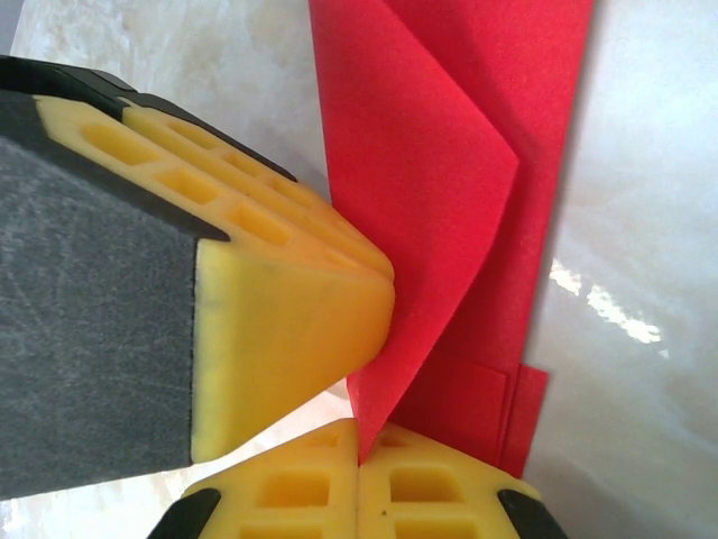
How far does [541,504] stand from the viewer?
59mm

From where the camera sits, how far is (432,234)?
0.09 m

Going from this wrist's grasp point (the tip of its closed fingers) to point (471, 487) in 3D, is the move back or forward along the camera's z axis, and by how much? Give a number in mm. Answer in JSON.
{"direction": "back", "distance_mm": 30}

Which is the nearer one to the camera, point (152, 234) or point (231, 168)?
point (152, 234)

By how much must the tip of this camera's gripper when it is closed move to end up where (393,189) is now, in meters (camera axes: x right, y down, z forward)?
(0.007, -0.054, 0.002)

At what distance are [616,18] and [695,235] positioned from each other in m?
0.04

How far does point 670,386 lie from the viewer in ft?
0.21

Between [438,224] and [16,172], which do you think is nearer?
[16,172]

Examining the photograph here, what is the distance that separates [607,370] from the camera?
0.07m

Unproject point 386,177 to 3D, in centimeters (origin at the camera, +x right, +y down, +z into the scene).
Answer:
(0.6, -2.1, 9.6)

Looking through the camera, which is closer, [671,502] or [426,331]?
[671,502]

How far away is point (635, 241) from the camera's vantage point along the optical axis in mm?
70

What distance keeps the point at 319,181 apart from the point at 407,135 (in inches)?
1.33

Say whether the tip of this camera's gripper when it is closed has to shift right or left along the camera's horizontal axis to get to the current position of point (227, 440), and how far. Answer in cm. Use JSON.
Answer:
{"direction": "left", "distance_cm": 1.9}

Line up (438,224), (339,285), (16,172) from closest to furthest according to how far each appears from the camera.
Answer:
(16,172), (339,285), (438,224)

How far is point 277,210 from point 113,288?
1.42 inches

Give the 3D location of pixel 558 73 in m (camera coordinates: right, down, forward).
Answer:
(0.036, -0.036, 0.079)

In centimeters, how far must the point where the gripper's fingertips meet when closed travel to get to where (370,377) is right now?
1.5

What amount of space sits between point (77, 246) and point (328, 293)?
0.03 metres

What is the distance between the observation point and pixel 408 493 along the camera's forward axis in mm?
72

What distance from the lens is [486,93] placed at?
0.283ft

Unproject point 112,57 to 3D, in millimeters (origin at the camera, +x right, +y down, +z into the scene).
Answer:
(-131, -114, 231)

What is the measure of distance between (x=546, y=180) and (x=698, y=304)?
0.100ft

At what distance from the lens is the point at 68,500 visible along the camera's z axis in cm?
19.8

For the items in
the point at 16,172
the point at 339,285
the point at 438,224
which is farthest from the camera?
the point at 438,224

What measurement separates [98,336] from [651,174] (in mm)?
82

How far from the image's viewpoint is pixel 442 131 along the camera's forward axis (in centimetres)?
8.8
